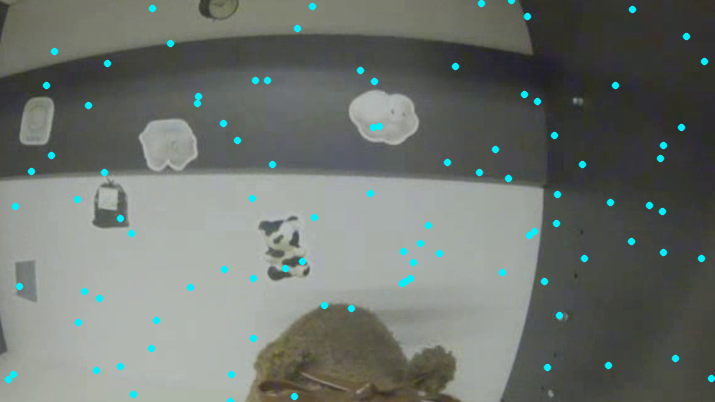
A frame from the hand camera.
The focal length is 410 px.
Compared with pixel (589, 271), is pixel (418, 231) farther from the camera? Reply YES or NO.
YES

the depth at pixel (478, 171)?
about 298 millimetres

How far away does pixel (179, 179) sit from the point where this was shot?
about 282 millimetres

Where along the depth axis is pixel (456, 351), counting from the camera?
about 304 millimetres

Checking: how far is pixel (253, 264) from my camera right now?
about 290 millimetres

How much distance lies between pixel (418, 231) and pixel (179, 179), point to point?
about 188 millimetres

